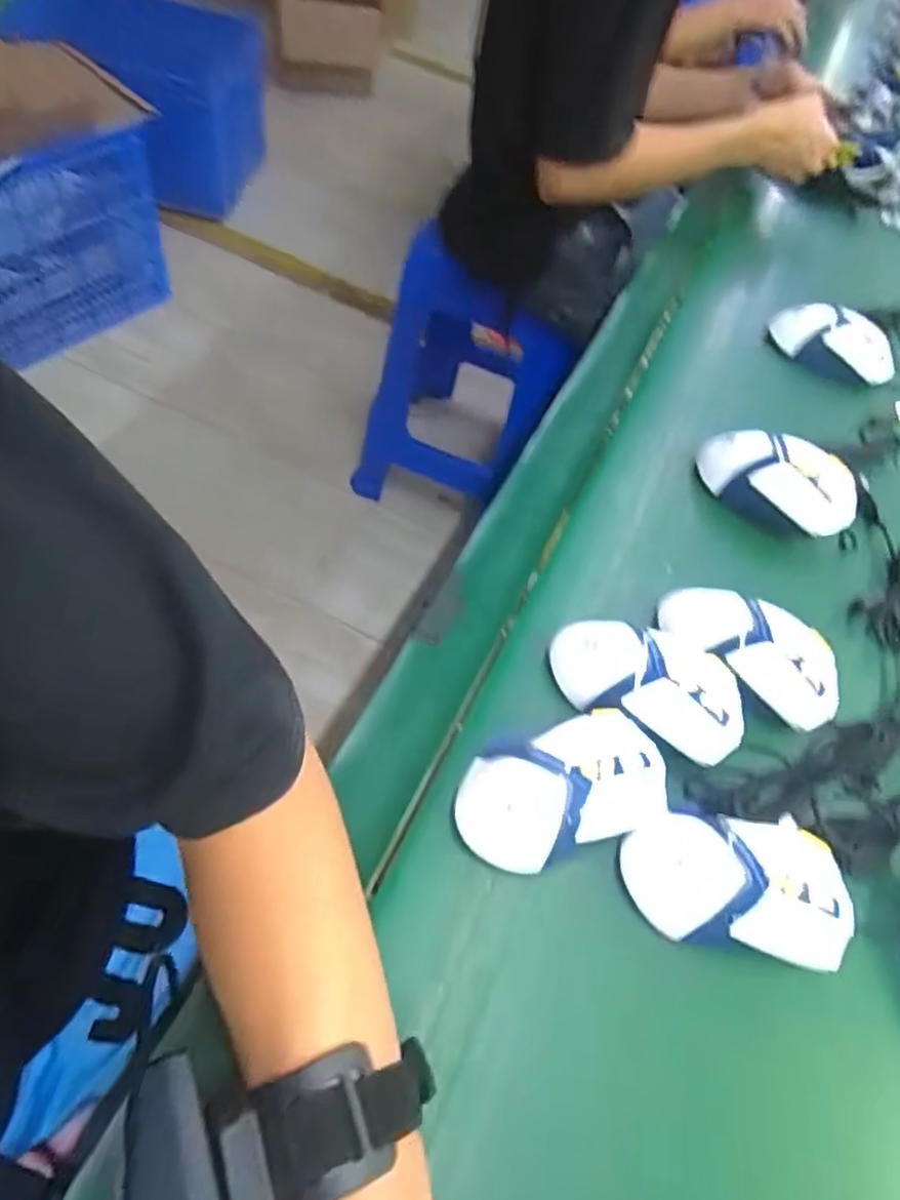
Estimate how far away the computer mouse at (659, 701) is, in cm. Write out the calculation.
Opposite edges: (551, 641), (744, 730)
True span ≈ 13.1 cm
Apparent span = √((744 - 551)² + (730 - 641)²) = 213 px
Focal length ≈ 660 px
Distance = focal length × true span / apparent span = 660 × 13.1 / 213 = 40.6 cm
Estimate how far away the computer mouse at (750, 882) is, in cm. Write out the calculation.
Opposite edges: (617, 856), (854, 906)
True span ≈ 12.7 cm
Apparent span = √((854 - 617)² + (906 - 856)²) = 242 px
Distance = focal length × true span / apparent span = 660 × 12.7 / 242 = 34.6 cm
